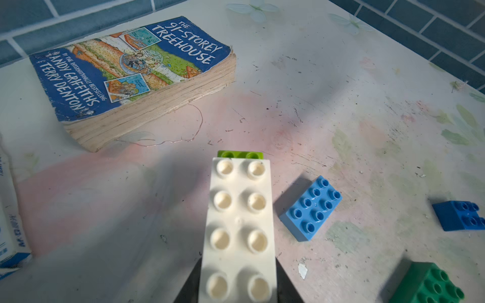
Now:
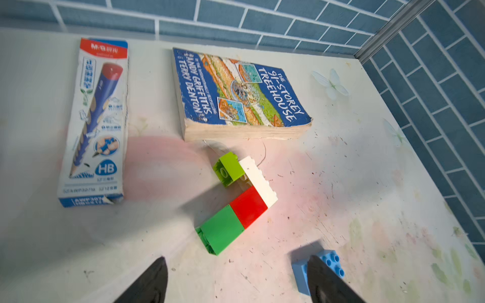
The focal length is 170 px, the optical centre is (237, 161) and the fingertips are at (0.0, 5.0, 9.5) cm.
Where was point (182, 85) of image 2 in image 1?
[49, 89]
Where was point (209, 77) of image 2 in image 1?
[88, 65]
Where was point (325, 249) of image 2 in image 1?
[313, 180]
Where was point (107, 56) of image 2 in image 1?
out of view
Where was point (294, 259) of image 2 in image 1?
[280, 210]
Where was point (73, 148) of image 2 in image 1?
out of view
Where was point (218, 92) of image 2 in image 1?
[104, 75]
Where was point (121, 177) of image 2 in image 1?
[16, 233]
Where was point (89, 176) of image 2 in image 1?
out of view
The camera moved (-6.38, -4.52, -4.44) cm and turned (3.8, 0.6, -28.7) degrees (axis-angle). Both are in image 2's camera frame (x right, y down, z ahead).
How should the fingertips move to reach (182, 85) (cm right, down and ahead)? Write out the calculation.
Match in image 1: (49, 89)
Lens distortion: small
Corrected for the turn = (49, 89) rotated by (-3.8, -0.6, 28.7) degrees = (106, 23)
Disparity in x = 106 − 182 = -76 px
Pixels from centre = 106 − 237 = -131 px
Depth = (focal length × move right − pixels from centre × move ahead) ÷ disparity = (170 × (-6.38) − (-131) × (-4.44)) ÷ (-76) = (-1084.6 − 581.64) ÷ (-76) = -1666.24 ÷ (-76) = 21.9 cm
Right of the camera ≈ -7.0 cm
Down from the camera ≈ -9.1 cm
From the fingertips = (right, down, depth) − fingertips = (-7.0, -9.1, 21.9) − (0.0, 5.0, 9.5) = (-7.0, -14.1, 12.4) cm
Between the fingers? no
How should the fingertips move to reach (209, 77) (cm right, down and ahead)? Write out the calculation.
Match in image 1: (88, 65)
Lens distortion: small
Corrected for the turn = (88, 65) rotated by (-3.8, -0.6, 28.7) degrees = (151, 21)
Disparity in x = 151 − 209 = -58 px
Pixels from centre = 151 − 237 = -86 px
Depth = (focal length × move right − pixels from centre × move ahead) ÷ disparity = (170 × (-6.38) − (-86) × (-4.44)) ÷ (-58) = (-1084.6 − 381.84) ÷ (-58) = -1466.44 ÷ (-58) = 25.3 cm
Right of the camera ≈ -4.1 cm
Down from the camera ≈ -11.7 cm
From the fingertips = (right, down, depth) − fingertips = (-4.1, -11.7, 25.3) − (0.0, 5.0, 9.5) = (-4.1, -16.7, 15.8) cm
Between the fingers? no
